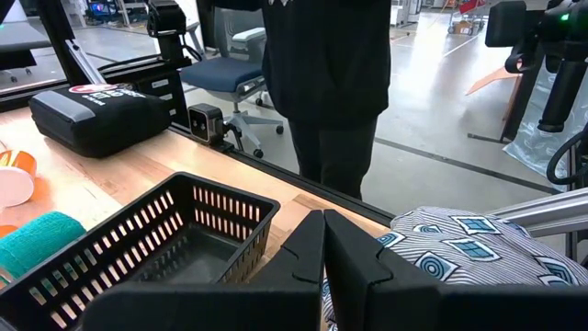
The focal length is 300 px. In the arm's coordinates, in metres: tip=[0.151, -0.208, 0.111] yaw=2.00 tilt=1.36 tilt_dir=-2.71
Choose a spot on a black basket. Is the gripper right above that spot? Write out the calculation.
Black basket: at (185, 237)
Where the gripper would land: below the picture
Gap right in the picture: about -0.114 m
Gap up in the picture: about 0.116 m
Picture right, in the arm's axes = (cos(yaw), sin(yaw)) = (cos(2.00), sin(2.00)) = (-0.416, 0.909)
Picture up, in the arm's axes = (-sin(yaw), cos(yaw)) = (-0.909, -0.416)
Move = gap right * picture right + gap up * picture up = -0.114 * (-0.416, 0.909) + 0.116 * (-0.909, -0.416) = (-0.058, -0.152) m
Target = tip + move = (0.151, -0.208) + (-0.058, -0.152) = (0.093, -0.360) m
Length of the move = sqrt((-0.058)^2 + (-0.152)^2) = 0.163 m
Lined up (within 0.02 m)? 0.163 >= 0.02, so no
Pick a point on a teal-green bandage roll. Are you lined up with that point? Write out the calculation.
Teal-green bandage roll: at (46, 234)
Where the gripper would land: below the picture
Gap right in the picture: about -0.205 m
Gap up in the picture: about 0.083 m
Picture right, in the arm's axes = (cos(yaw), sin(yaw)) = (cos(2.00), sin(2.00)) = (-0.416, 0.909)
Picture up, in the arm's axes = (-sin(yaw), cos(yaw)) = (-0.909, -0.416)
Move = gap right * picture right + gap up * picture up = -0.205 * (-0.416, 0.909) + 0.083 * (-0.909, -0.416) = (0.010, -0.221) m
Target = tip + move = (0.151, -0.208) + (0.010, -0.221) = (0.161, -0.429) m
Length of the move = sqrt(0.010^2 + (-0.221)^2) = 0.221 m
Lined up (within 0.02 m)? 0.221 >= 0.02, so no
